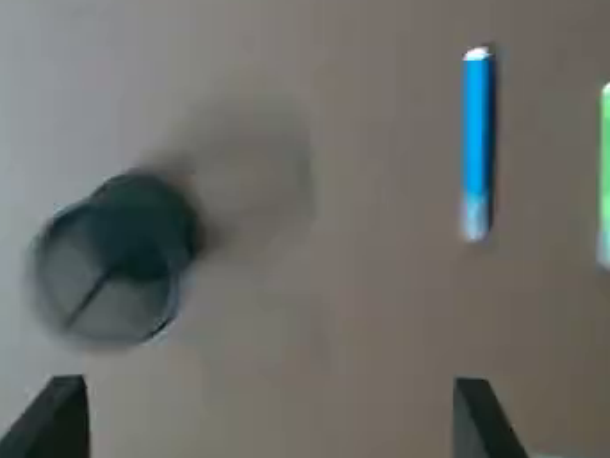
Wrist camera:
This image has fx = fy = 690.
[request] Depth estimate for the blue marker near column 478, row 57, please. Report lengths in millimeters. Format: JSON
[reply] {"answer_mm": 492}
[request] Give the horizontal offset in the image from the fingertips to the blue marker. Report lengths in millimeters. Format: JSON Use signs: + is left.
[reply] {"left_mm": -125}
